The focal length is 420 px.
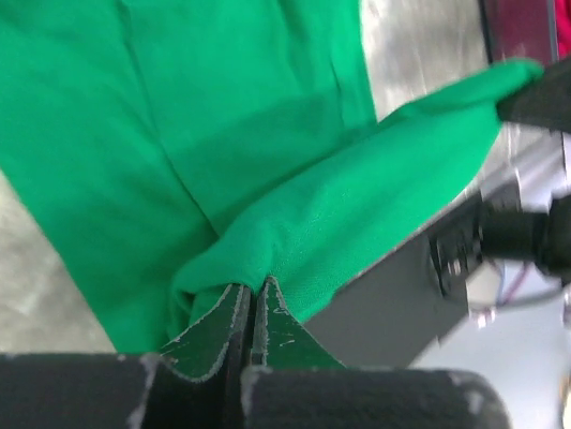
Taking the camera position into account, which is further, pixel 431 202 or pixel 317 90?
pixel 317 90

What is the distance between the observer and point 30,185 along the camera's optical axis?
0.638ft

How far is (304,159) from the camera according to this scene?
0.29 metres

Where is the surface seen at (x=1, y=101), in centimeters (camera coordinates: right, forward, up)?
(-12.8, 18.6, 5.1)

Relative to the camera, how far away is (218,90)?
25.7 centimetres

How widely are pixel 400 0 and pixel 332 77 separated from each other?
0.13m

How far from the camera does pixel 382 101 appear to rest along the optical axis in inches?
14.40

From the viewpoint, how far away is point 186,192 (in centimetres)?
24.6

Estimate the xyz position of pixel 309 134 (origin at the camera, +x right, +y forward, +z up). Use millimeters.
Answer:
(16, 300, 56)

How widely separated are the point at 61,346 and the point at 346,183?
16.3 cm

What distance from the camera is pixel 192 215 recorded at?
0.25 metres

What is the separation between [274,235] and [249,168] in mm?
114

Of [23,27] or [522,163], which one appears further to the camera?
[522,163]

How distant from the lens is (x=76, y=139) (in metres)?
0.21

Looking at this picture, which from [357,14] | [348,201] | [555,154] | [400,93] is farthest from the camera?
[555,154]

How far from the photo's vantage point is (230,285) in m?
0.13

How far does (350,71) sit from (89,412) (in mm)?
327

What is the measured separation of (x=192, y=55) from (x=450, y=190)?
163 mm

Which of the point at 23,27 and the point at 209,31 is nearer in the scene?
the point at 23,27

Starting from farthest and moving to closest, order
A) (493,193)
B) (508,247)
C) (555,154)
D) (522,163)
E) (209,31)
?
1. (555,154)
2. (522,163)
3. (493,193)
4. (508,247)
5. (209,31)

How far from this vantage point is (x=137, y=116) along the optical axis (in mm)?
226

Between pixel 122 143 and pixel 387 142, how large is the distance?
0.14 metres

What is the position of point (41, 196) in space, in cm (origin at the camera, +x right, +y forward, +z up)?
(-11.7, 19.7, 0.9)
